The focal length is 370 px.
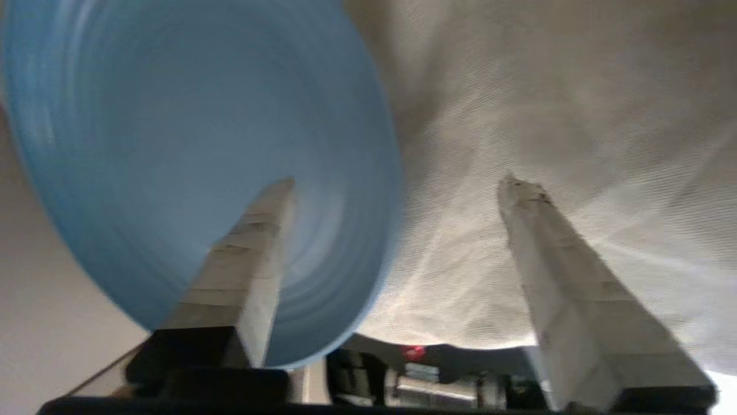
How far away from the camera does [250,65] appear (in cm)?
16.1

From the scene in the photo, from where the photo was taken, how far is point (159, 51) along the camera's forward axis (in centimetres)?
16.9

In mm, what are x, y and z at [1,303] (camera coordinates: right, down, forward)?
(-193, 50, 192)

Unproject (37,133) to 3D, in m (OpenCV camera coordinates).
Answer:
(-0.154, -0.034, 0.170)

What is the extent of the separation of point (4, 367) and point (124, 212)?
10.2 centimetres

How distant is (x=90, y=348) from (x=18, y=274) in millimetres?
62

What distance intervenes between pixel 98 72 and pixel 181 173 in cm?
5.8

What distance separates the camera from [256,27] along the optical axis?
0.493 ft

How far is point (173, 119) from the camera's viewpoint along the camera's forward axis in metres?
0.18

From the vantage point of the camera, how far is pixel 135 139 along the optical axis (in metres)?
0.19

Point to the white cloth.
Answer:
(547,87)

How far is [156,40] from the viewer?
6.57 inches

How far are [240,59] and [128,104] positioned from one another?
0.07 m

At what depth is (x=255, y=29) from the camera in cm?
15.1

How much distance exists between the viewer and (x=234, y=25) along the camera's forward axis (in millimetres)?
154

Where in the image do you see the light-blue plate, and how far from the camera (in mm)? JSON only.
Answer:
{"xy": [173, 143], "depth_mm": 188}
